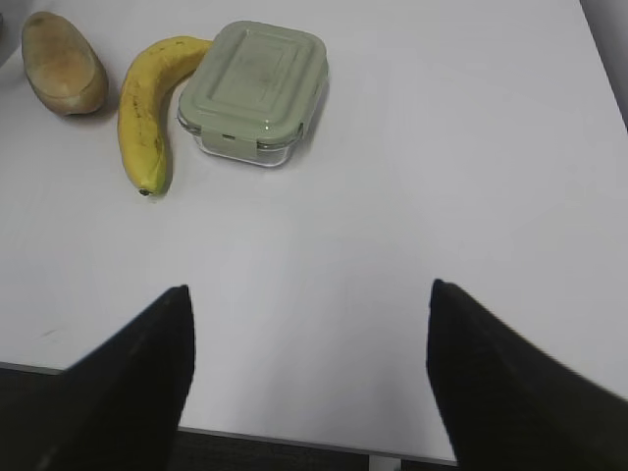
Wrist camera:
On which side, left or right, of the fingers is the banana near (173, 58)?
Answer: Left.
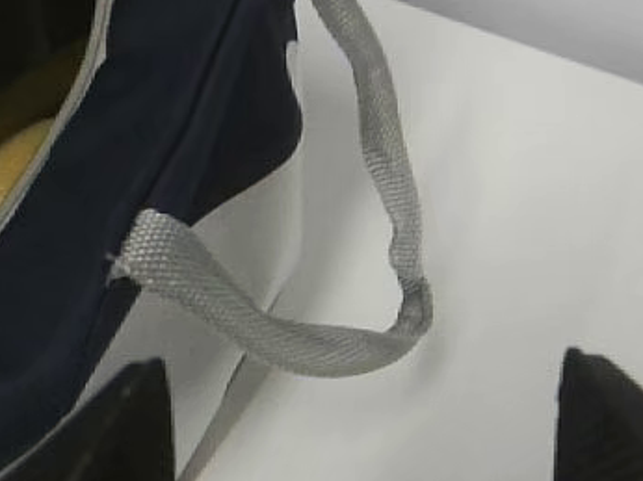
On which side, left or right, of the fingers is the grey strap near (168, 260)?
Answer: Left.
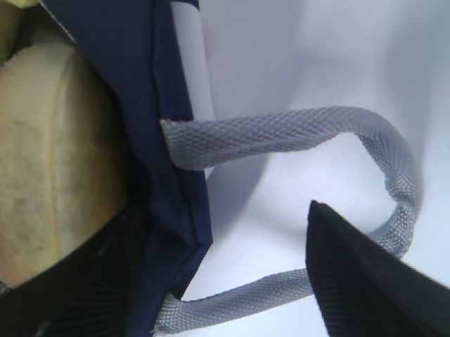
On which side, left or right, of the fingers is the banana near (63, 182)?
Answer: Left.
